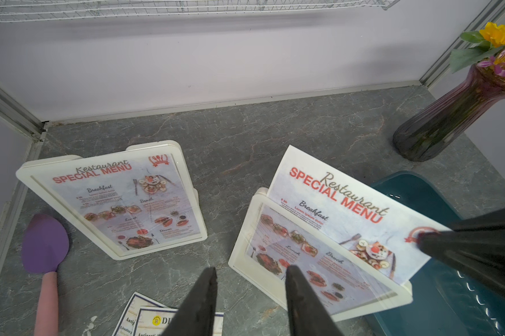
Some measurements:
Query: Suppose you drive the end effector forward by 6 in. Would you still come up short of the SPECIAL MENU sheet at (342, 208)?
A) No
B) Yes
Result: A
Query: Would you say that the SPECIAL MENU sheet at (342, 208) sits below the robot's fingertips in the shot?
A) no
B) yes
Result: A
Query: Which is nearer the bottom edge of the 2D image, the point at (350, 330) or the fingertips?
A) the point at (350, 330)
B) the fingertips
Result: A
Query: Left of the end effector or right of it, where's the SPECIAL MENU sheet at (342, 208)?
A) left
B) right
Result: B
